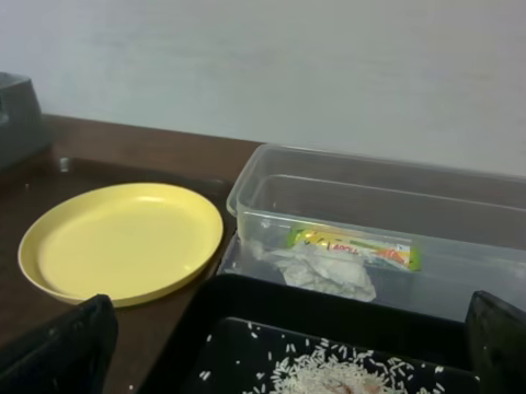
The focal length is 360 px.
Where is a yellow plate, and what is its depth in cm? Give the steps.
Location: (123, 244)
Opposite edges: (20, 245), (217, 245)
Size in the image = 217 − 20 = 197 px
Physical size ≈ 17.8 cm
Depth = focal length × physical size ÷ size in the image = 360 × 17.8 ÷ 197 = 32.5 cm
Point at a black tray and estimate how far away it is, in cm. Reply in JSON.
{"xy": [298, 313], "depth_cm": 28.2}
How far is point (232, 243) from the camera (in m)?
0.363
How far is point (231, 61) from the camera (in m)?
0.564
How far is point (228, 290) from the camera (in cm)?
28.7
